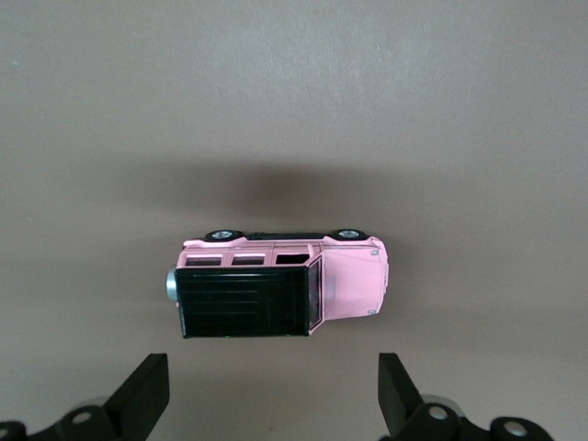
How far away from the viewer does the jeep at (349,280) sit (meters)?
approximately 0.210 m

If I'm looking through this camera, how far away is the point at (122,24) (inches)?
approximately 7.8 in

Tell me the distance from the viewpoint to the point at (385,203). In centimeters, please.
approximately 22.8 cm

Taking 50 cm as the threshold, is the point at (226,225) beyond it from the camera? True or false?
false

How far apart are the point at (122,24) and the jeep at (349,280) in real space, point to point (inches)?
approximately 7.6 in

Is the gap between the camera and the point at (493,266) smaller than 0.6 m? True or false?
true

